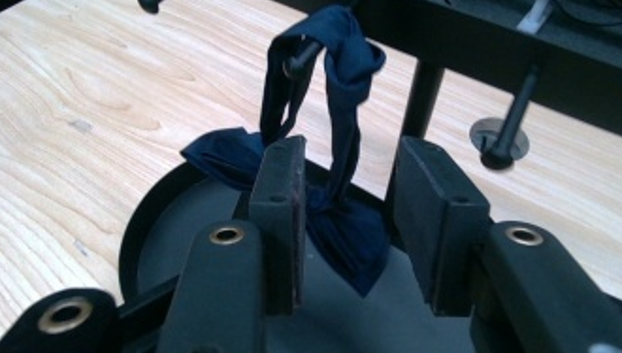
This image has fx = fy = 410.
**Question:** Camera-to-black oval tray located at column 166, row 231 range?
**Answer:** approx. 0.302 m

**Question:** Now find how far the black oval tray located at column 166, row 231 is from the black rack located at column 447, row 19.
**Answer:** approx. 0.244 m

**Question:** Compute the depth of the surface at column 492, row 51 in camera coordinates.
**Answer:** approx. 0.132 m

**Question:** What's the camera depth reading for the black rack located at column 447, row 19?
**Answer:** approx. 0.132 m

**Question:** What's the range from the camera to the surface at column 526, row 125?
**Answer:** approx. 0.355 m

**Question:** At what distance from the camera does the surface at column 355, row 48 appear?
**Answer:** approx. 0.122 m

